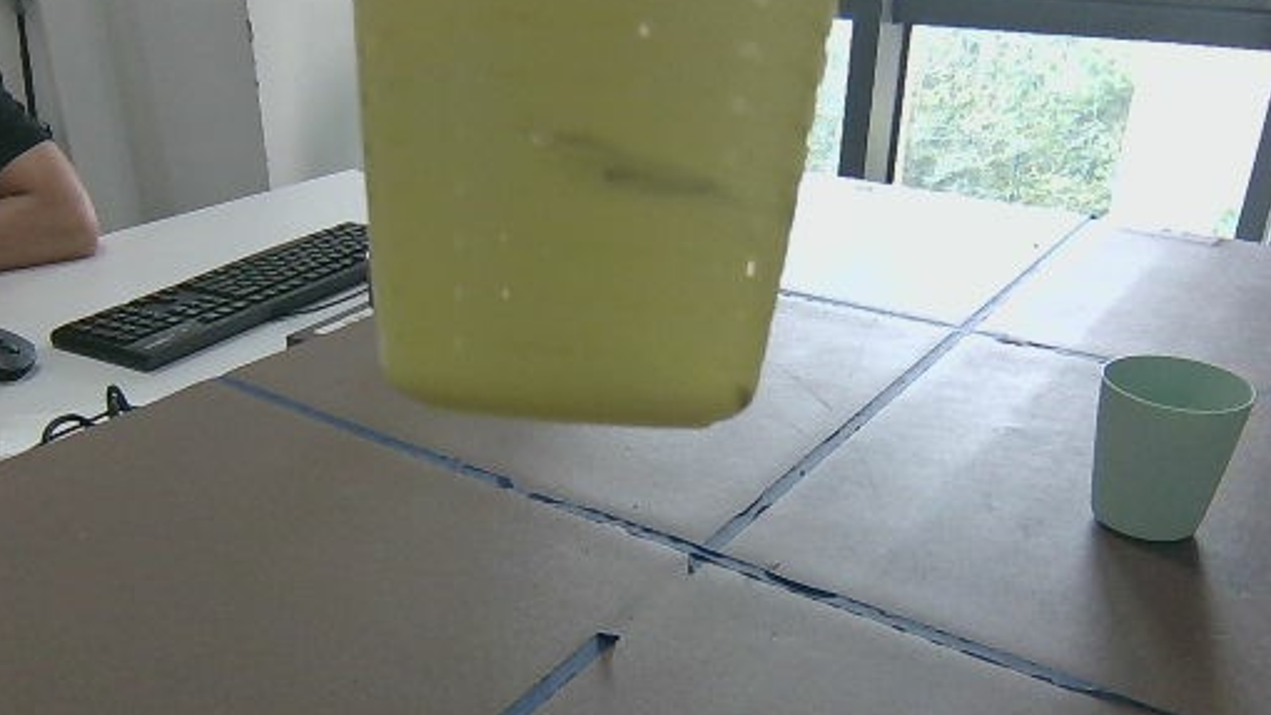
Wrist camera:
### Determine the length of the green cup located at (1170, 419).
99mm

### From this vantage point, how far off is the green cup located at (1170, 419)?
585mm

